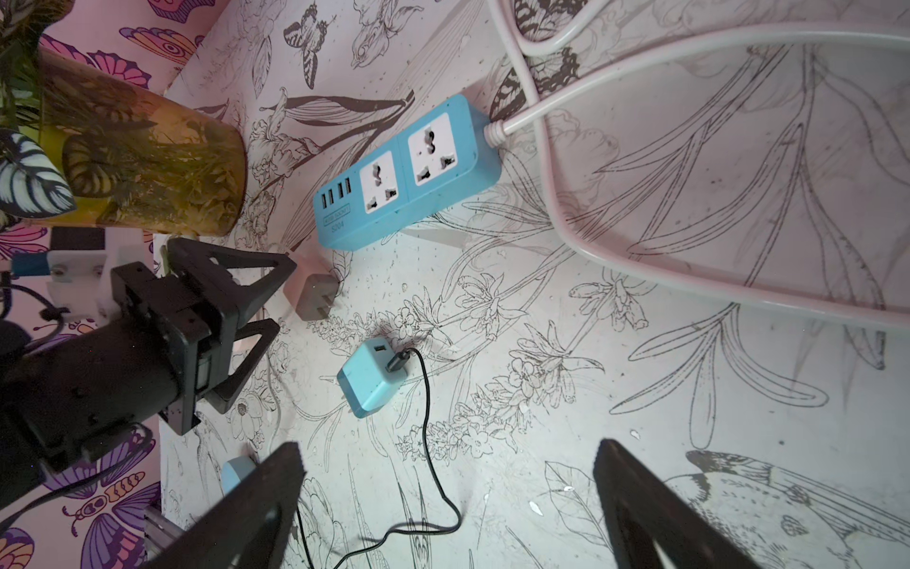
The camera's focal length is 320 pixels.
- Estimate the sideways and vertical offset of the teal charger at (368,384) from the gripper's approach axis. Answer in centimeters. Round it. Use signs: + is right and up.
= [-6, -9]
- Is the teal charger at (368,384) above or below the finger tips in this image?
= above
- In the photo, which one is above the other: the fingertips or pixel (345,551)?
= the fingertips
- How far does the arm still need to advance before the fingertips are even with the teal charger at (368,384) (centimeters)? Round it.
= 12
